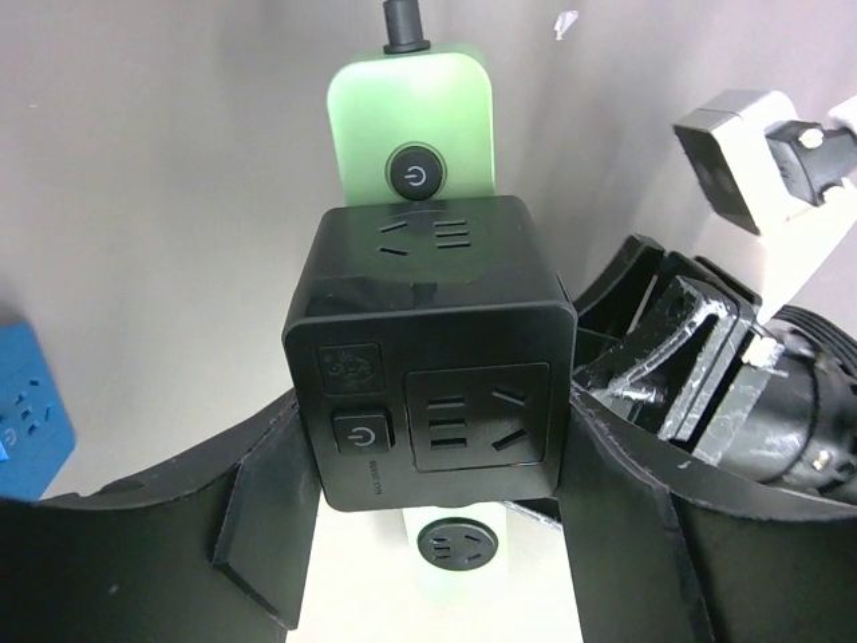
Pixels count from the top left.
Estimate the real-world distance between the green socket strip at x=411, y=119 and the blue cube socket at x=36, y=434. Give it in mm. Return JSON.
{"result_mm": 190}
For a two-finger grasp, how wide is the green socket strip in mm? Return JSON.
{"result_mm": 40}
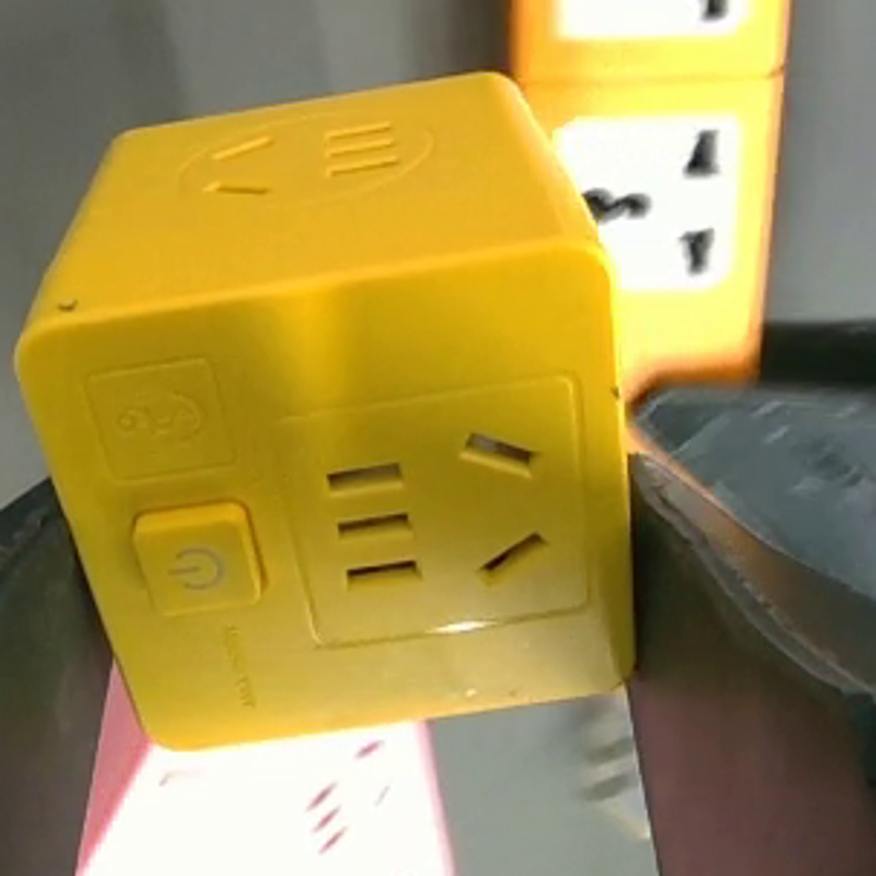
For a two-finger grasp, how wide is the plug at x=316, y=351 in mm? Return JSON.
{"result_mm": 55}
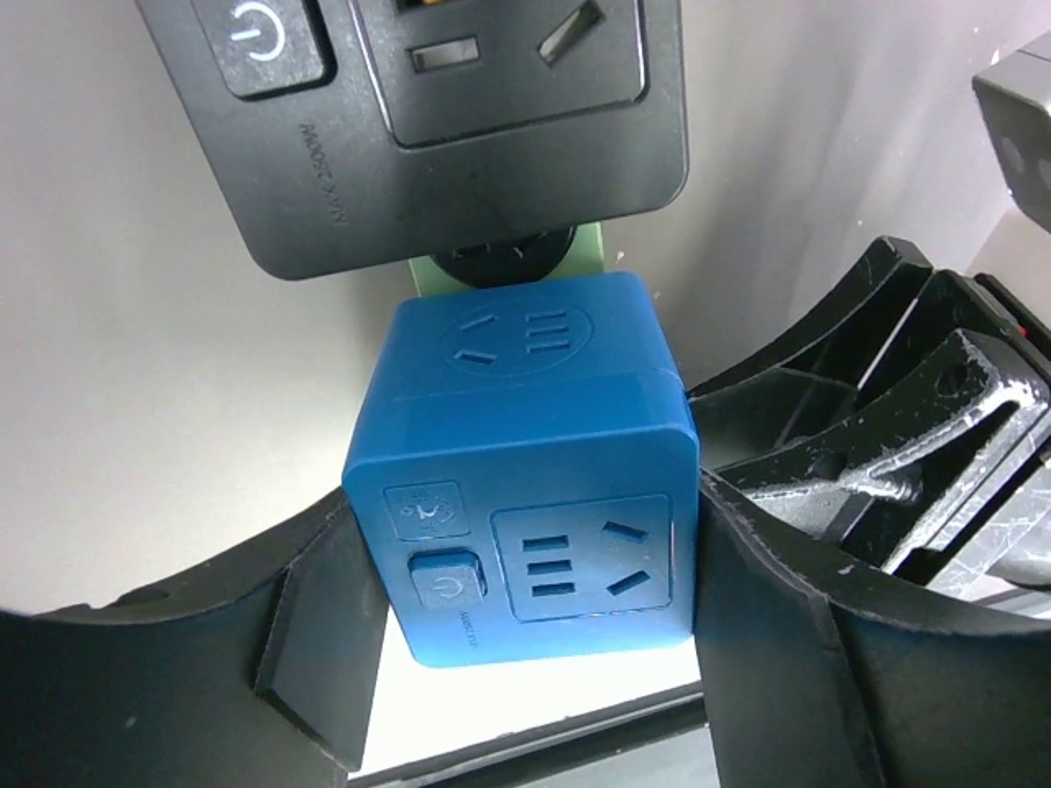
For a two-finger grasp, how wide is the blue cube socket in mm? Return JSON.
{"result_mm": 59}
